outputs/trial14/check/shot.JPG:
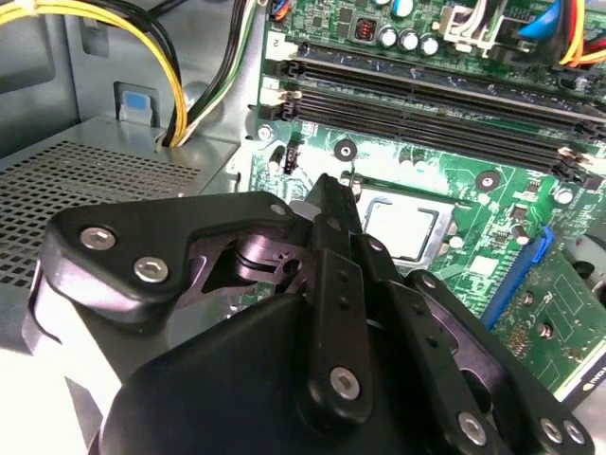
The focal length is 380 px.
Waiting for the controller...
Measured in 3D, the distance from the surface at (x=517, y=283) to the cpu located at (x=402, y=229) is 71 mm.
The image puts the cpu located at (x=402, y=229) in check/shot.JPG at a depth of 210 mm.
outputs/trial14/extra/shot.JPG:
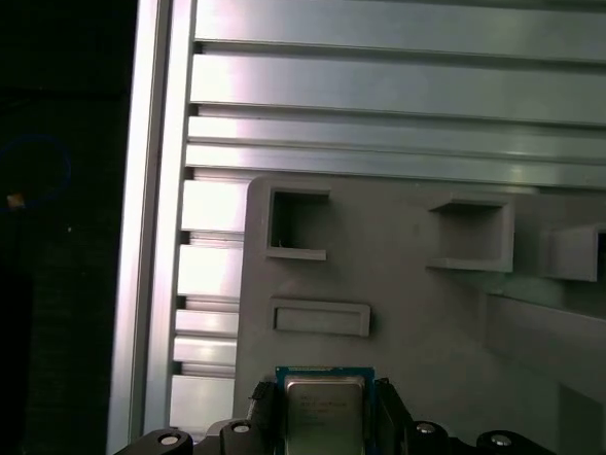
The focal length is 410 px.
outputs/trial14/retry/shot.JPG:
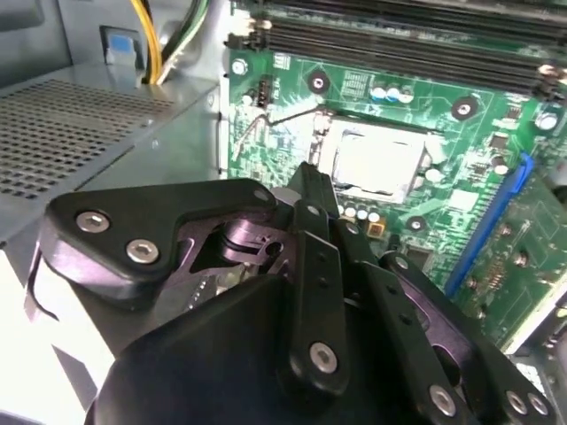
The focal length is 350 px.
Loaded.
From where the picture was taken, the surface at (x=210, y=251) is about 110 mm away.
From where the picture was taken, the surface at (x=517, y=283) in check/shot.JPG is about 209 mm away.
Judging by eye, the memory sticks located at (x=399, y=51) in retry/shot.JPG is 164 mm from the camera.
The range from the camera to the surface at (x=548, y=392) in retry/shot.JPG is 236 mm.
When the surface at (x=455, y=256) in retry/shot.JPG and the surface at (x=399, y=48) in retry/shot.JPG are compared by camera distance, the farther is the surface at (x=455, y=256) in retry/shot.JPG.
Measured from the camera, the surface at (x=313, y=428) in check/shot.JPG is 61 mm away.
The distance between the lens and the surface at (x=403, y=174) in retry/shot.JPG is 198 mm.
